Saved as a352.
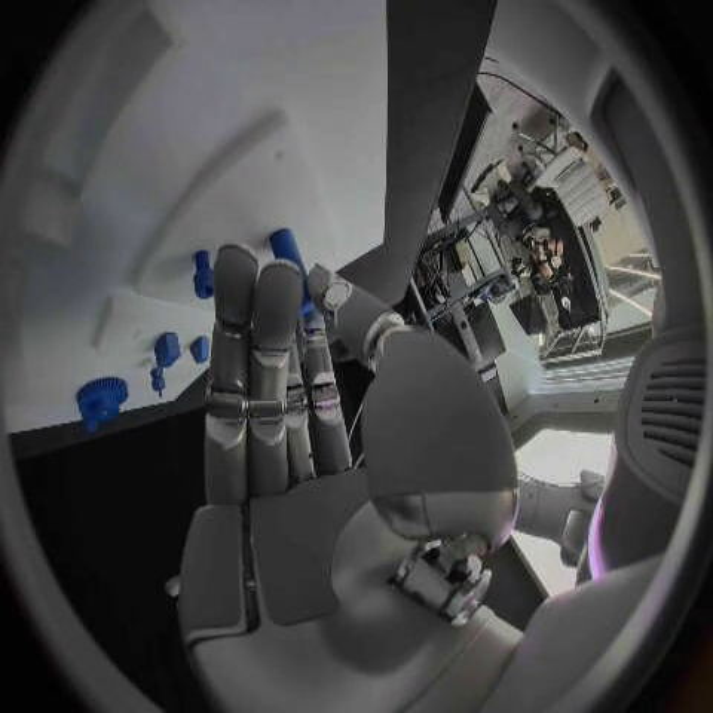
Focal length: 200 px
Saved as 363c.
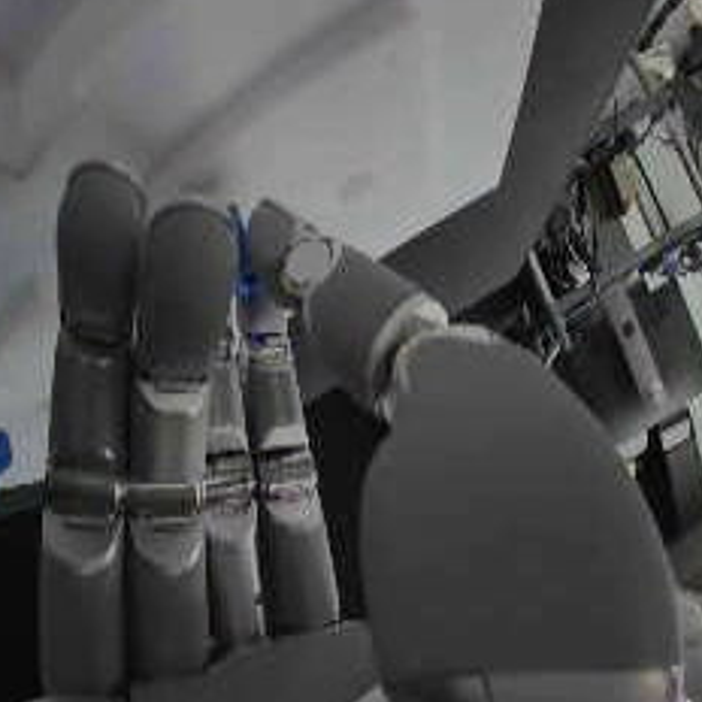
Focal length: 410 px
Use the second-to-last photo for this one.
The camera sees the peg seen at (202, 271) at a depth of nine centimetres.
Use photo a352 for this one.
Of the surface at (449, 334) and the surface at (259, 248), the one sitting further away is the surface at (449, 334).
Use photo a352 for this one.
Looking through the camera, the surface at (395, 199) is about fifteen centimetres away.
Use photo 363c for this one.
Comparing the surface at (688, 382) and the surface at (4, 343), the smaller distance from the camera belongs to the surface at (4, 343).
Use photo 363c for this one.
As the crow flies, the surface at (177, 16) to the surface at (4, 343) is eleven centimetres.
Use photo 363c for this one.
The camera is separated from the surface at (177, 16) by seven centimetres.
